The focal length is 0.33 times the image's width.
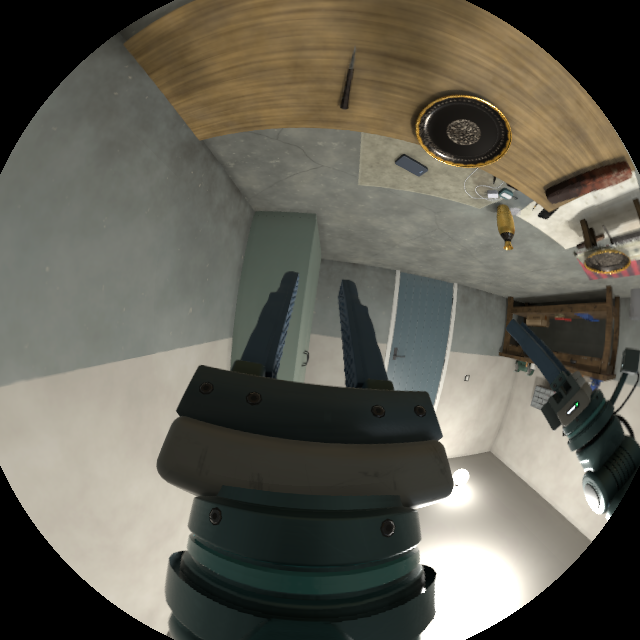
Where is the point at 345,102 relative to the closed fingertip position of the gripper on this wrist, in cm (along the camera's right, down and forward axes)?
(3.9, -30.1, 3.1)

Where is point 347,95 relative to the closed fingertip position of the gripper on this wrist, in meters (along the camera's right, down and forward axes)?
(0.041, -0.302, 0.017)

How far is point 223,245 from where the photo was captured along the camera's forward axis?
102.8 cm

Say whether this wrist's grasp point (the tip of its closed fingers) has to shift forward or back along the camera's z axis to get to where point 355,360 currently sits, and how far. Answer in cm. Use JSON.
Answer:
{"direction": "back", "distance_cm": 7.5}

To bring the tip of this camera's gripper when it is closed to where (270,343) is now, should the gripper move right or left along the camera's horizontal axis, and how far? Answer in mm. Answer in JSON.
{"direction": "left", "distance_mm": 21}

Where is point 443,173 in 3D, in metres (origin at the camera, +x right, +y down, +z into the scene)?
(0.524, -0.622, 0.639)

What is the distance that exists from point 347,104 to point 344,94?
0.067ft

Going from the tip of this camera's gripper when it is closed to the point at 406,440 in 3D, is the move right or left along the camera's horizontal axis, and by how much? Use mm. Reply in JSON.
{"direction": "right", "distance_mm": 25}

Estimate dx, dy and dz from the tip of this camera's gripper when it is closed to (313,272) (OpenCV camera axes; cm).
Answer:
(-5.0, -34.4, 146.2)

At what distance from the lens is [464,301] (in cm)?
236.7

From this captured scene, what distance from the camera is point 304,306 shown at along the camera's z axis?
1.376 m

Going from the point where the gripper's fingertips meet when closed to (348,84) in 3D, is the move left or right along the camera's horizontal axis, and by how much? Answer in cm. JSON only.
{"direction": "right", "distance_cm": 4.1}

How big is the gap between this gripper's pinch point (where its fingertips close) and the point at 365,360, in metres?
0.091

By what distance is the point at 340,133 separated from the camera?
1.847 feet

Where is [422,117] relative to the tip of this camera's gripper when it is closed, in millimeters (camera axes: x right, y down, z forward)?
(160, -288, 27)

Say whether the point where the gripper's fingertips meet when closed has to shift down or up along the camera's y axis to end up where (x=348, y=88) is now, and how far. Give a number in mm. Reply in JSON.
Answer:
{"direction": "up", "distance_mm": 302}

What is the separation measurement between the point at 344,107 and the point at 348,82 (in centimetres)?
5.0

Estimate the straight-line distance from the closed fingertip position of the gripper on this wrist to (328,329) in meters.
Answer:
2.294

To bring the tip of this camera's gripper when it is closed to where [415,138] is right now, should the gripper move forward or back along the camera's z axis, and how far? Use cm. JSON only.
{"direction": "forward", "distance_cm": 8.5}
